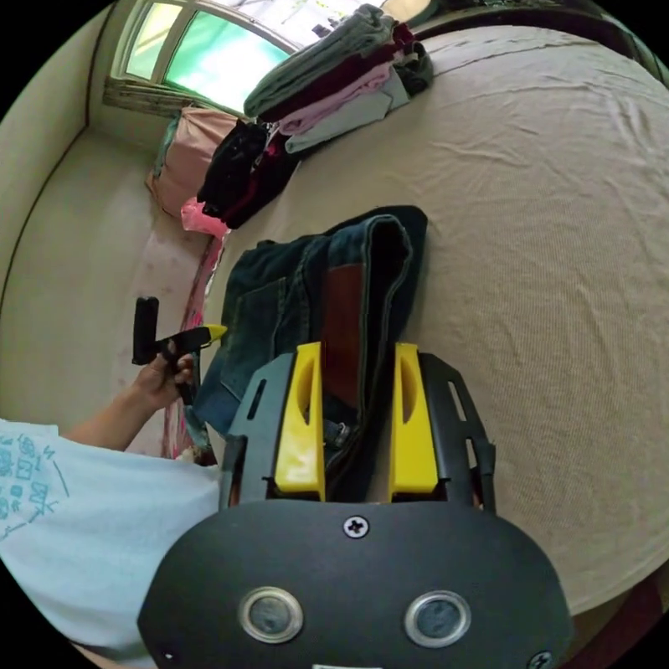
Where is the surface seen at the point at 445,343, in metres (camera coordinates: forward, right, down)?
(0.178, 0.091, 0.007)

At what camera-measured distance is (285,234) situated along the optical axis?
19.05 inches

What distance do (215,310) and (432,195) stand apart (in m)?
0.730

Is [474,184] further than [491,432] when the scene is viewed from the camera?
Yes

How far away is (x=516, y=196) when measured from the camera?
154mm

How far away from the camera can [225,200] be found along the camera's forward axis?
721mm

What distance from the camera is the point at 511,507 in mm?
102

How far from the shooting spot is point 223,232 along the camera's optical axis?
122.7 centimetres

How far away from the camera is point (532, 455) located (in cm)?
10.6

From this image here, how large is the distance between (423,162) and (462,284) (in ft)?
0.648

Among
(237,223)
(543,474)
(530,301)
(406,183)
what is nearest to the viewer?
(543,474)

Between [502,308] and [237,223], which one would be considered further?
[237,223]

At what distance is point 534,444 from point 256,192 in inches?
32.86

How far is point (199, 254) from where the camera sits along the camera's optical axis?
2.550m

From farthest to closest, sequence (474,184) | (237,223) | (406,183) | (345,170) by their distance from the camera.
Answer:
(237,223), (345,170), (406,183), (474,184)

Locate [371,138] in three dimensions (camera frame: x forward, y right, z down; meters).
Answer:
(0.360, 0.062, -0.379)

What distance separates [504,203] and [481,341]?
135 mm

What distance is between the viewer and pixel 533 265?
0.137m

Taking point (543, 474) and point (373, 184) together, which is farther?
point (373, 184)

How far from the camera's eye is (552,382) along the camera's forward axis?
0.365 feet

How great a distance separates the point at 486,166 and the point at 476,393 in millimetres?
237

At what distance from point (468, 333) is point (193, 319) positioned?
84.42 inches

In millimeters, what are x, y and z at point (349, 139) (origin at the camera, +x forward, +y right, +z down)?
(422, 24, -436)
